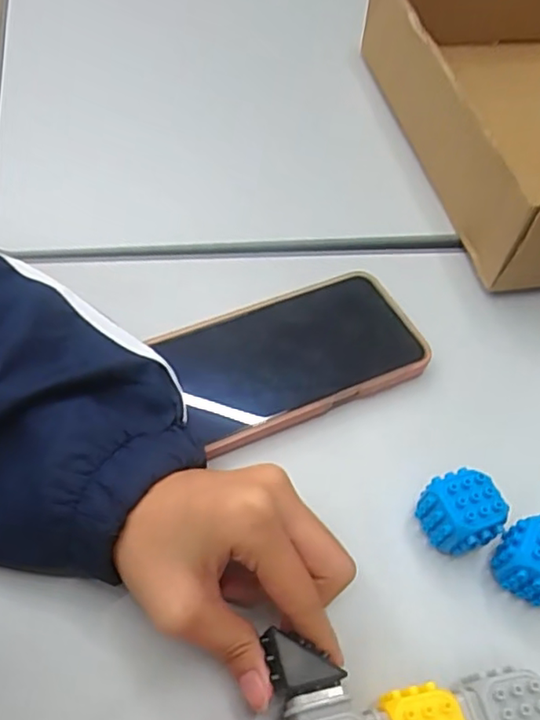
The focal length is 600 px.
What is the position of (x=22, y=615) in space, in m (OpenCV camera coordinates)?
(-0.117, 0.121, 0.260)

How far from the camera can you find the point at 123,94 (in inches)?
44.76

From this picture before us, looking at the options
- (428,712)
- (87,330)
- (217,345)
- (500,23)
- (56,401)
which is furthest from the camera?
(500,23)

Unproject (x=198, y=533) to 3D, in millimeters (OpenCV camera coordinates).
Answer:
(-28, 70, 228)

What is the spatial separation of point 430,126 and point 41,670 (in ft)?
1.498

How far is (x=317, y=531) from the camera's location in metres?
0.242

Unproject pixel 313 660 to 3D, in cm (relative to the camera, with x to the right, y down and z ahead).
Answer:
(1.8, 12.6, 23.1)

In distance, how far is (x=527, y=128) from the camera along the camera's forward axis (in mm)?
580

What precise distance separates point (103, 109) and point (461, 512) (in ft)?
3.556

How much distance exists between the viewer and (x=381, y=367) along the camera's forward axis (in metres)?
0.363

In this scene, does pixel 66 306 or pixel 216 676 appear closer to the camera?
pixel 216 676

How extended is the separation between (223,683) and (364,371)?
19.2cm

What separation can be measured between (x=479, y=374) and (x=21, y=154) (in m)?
1.118

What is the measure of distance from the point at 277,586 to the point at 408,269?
27.8 centimetres

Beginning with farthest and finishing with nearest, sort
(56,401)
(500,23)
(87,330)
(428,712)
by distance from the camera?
(500,23) → (87,330) → (56,401) → (428,712)

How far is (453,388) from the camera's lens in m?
0.388

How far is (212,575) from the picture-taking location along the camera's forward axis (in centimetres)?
23.3

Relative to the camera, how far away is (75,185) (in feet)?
4.206

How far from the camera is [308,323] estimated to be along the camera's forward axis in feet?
1.222

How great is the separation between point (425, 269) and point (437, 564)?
218mm

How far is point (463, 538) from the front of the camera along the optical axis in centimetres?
28.6

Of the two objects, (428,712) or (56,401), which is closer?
(428,712)

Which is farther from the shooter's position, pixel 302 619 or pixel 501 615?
pixel 501 615
